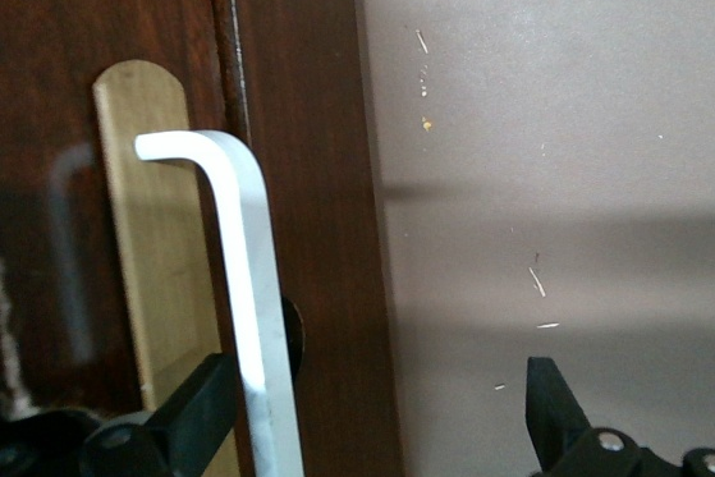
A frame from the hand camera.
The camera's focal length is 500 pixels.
<question>What two moves in the plane normal to the approach direction would put the TCP in line with the handle?</question>
<answer>3.7 centimetres left, 6.8 centimetres up</answer>
